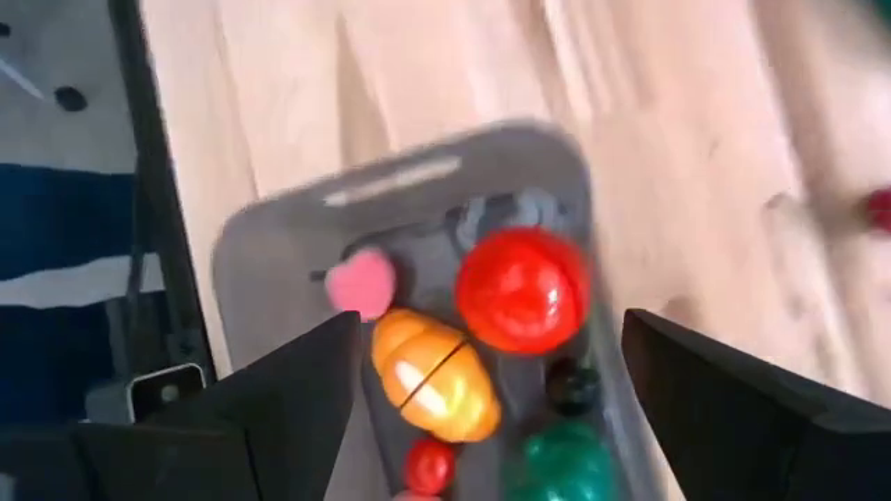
**Does the red berry at (432, 454) appear on the right-hand side relative to the gripper? (Y/N)**
N

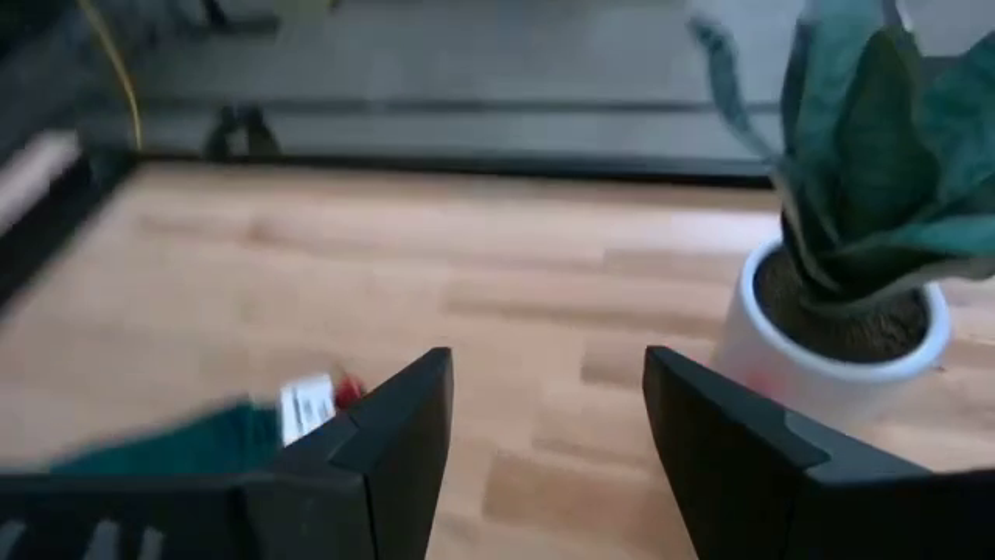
**Does the white plant pot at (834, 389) appear on the right-hand side relative to the gripper? (Y/N)**
Y

